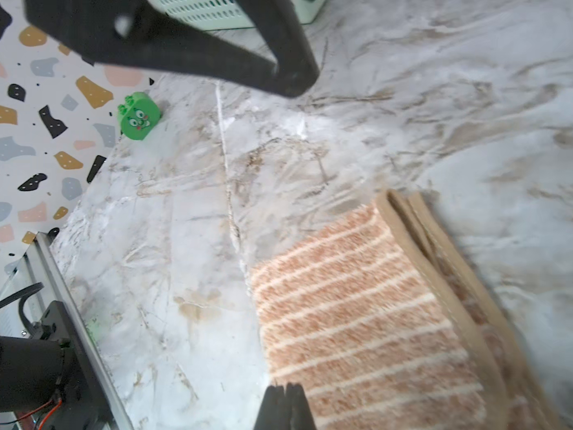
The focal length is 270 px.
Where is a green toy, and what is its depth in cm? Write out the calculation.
Pixel: (140, 112)
Endpoints: (122, 131), (151, 98)
Apparent size = √((151 - 122)² + (131 - 98)²) = 44 px
Real size ≈ 6.1 cm
Distance = focal length × real size / apparent size = 270 × 6.1 / 44 = 37.4 cm
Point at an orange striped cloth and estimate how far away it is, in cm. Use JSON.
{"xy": [385, 327], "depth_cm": 15.6}
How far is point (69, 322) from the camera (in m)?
0.33
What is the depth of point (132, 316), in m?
0.28
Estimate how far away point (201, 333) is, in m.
0.23
